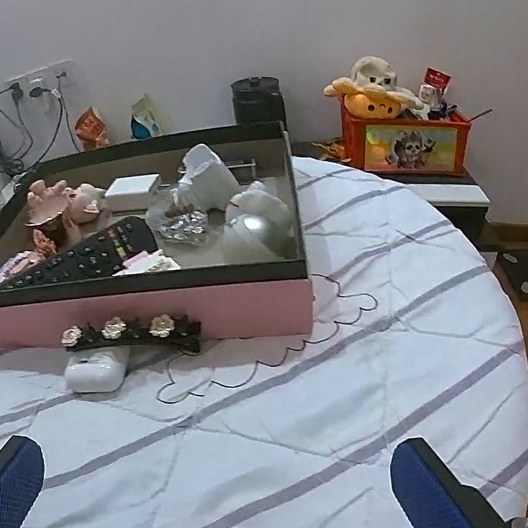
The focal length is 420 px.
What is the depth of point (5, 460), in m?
0.092
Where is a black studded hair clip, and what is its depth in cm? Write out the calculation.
Position in the image: (163, 331)
Edge pixels: (63, 332), (199, 334)
Span in the image = √((199 − 63)² + (334 − 332)²) = 136 px
Physical span ≈ 9.0 cm
Distance = focal length × physical span / span in the image = 420 × 9.0 / 136 = 27.8 cm
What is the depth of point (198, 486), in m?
0.209
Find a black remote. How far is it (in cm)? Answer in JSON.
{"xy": [104, 252], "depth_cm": 32.8}
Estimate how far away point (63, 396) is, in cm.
26.8
